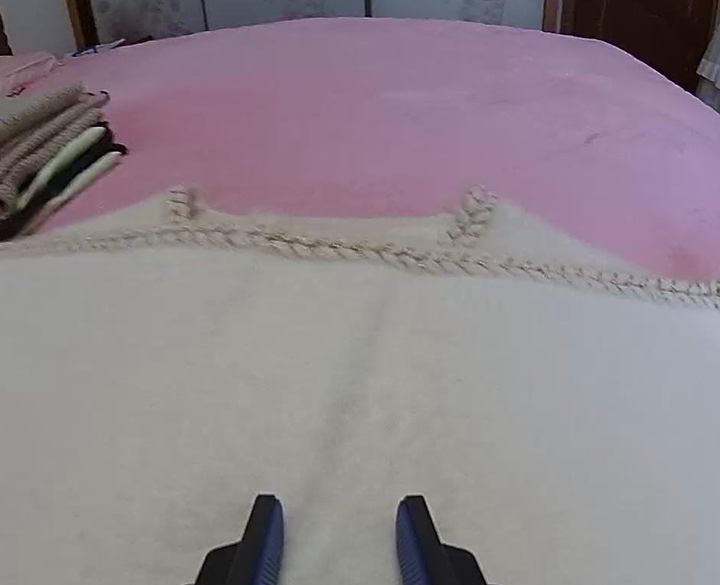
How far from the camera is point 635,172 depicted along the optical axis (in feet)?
1.18

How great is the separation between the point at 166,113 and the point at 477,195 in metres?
0.45

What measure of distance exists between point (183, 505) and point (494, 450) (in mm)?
98

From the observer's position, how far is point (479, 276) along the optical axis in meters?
0.20

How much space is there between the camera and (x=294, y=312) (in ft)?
0.60

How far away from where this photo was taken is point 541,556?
0.11m

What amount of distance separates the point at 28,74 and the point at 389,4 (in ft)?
4.35

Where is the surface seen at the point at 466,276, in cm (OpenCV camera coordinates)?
(4.6, -0.8, 20.4)

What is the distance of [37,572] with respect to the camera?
98mm

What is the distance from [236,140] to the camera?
41.7 centimetres

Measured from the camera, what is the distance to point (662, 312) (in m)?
0.20

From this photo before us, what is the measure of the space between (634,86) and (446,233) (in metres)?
0.68

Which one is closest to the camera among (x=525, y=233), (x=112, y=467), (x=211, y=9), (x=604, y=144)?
(x=112, y=467)

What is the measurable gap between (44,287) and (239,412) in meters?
0.15

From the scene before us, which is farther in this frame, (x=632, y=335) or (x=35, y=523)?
(x=632, y=335)

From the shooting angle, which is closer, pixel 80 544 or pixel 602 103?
pixel 80 544

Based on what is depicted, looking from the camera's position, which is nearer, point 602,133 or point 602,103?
point 602,133

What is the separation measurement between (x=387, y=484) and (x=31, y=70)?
62.20 inches

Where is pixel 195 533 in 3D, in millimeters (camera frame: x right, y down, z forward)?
(-46, 65, 112)

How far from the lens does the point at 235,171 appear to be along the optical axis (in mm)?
360

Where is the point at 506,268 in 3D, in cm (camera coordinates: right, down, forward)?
(6.7, -1.3, 21.0)

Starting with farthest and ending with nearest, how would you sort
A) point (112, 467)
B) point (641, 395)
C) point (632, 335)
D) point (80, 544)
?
point (632, 335)
point (641, 395)
point (112, 467)
point (80, 544)

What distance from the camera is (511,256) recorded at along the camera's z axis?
22.5 cm
